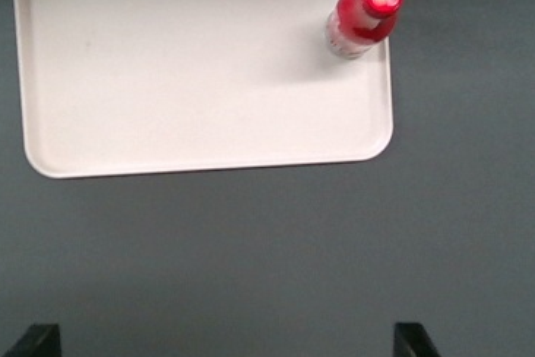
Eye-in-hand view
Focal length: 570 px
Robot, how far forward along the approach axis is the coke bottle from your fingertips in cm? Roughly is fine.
30
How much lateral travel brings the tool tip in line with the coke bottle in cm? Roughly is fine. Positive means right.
+9
